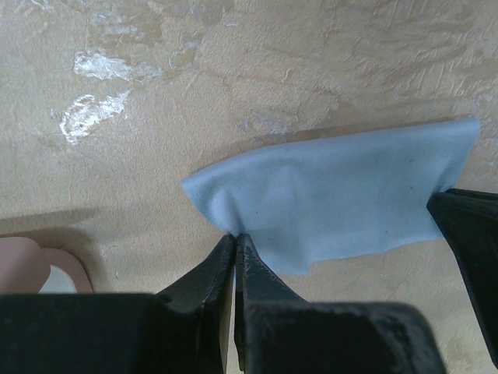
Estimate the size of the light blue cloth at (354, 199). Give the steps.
Physical size ≈ 12.4 cm
Edges: (210, 220), (452, 186)
Apparent size = √((452 − 210)² + (220 − 186)²) = 244 px
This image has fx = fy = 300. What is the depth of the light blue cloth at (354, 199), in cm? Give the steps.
Distance = focal length × physical size ÷ apparent size = 300 × 12.4 ÷ 244 = 15.2 cm
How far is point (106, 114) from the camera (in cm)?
12.7
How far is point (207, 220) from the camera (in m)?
0.147
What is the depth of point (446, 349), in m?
0.196
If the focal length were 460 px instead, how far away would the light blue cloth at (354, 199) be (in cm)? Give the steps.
Distance = focal length × physical size ÷ apparent size = 460 × 12.4 ÷ 244 = 23.4 cm
